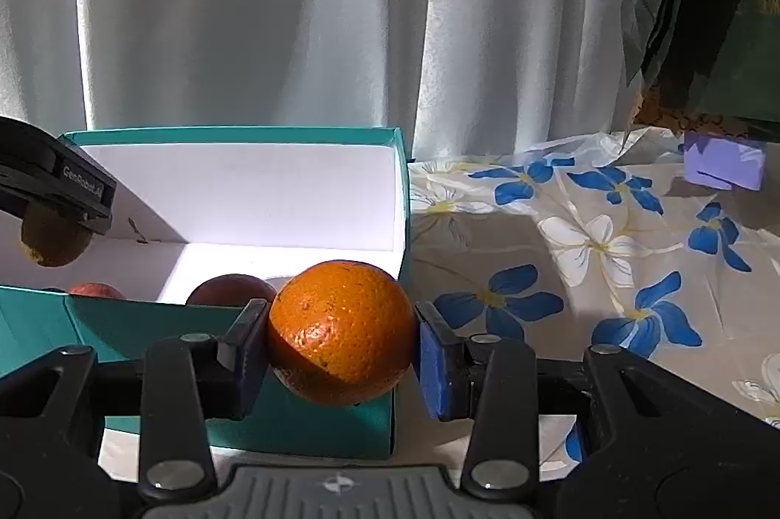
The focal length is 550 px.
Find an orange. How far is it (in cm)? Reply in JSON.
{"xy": [340, 333], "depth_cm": 11.5}
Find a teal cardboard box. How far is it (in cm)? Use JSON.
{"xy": [266, 203], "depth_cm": 44.0}
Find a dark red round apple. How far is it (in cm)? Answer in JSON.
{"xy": [229, 290], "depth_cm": 30.7}
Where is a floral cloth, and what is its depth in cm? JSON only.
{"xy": [566, 247], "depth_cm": 43.7}
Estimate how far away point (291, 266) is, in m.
0.43
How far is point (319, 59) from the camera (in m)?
0.54
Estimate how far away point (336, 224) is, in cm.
44.1
